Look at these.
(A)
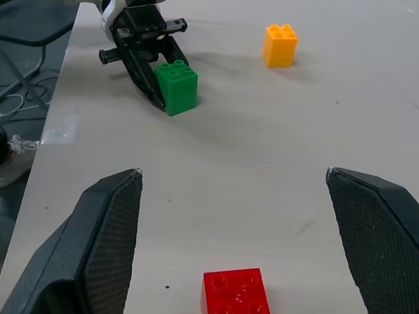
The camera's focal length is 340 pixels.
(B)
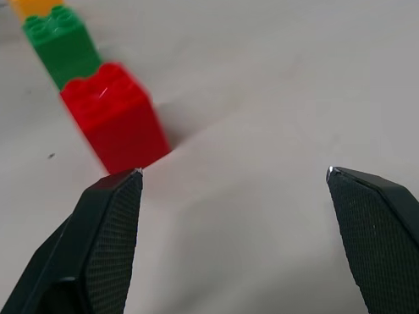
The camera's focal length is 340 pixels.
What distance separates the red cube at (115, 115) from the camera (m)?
0.128
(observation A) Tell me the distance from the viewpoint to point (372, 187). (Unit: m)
0.081
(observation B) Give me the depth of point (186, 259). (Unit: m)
0.120
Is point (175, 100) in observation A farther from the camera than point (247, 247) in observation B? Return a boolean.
True
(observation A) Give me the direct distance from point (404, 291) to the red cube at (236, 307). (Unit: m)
0.113
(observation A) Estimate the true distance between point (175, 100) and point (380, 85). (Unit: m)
0.246
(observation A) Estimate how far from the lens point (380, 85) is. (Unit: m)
0.389
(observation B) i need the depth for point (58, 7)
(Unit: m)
0.190
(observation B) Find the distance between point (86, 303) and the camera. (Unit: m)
0.061
